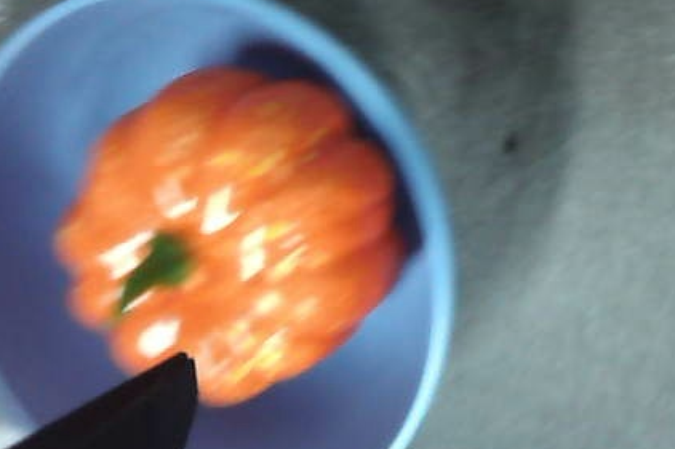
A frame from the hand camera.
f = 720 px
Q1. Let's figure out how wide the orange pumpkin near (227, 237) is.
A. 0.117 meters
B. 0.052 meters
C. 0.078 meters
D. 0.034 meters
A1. C. 0.078 meters

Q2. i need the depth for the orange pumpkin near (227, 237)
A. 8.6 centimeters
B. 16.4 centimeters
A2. B. 16.4 centimeters

